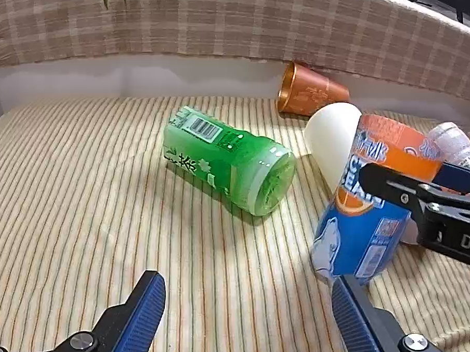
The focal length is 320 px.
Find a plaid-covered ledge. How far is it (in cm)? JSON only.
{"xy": [245, 14], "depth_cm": 36.4}
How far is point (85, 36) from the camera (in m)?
0.345
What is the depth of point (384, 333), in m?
0.079
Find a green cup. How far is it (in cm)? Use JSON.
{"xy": [229, 164], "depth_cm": 26.6}
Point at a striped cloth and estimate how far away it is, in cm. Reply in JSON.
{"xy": [63, 206], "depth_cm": 26.8}
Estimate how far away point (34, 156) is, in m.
0.310
